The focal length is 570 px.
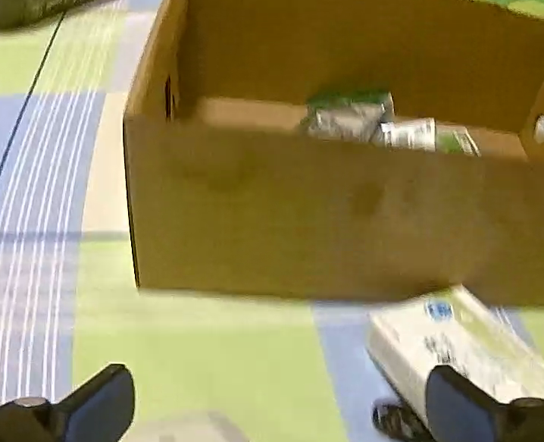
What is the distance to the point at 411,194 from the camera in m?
0.270

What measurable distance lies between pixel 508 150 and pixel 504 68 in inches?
2.98

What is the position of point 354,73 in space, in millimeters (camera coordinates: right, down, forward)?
(67, -120, 445)

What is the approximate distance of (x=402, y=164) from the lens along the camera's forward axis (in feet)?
0.836

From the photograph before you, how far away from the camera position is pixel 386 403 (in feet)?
0.943

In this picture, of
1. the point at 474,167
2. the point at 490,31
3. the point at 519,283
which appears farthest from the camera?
the point at 490,31

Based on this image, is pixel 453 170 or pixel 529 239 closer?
pixel 453 170

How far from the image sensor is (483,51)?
0.428 metres

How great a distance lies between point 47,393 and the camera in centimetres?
27.1

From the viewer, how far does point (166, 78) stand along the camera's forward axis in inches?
12.82

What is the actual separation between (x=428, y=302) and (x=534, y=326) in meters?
0.093

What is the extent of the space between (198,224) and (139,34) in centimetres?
33.2

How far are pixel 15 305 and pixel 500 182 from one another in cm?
27.7

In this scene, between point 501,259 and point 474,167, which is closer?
point 474,167

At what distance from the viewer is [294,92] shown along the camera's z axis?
0.460m

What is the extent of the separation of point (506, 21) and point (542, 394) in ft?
0.976

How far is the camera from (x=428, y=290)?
0.331m

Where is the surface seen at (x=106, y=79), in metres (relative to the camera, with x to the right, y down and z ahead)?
(-0.147, -0.125, 0.475)

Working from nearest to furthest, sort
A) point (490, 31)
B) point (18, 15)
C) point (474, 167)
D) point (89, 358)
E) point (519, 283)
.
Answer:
point (474, 167) → point (89, 358) → point (519, 283) → point (490, 31) → point (18, 15)

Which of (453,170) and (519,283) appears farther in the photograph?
(519,283)

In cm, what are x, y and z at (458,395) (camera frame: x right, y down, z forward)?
(4.1, 3.9, 11.6)

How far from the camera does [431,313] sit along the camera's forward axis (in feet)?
1.017

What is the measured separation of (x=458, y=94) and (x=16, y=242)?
1.211 ft
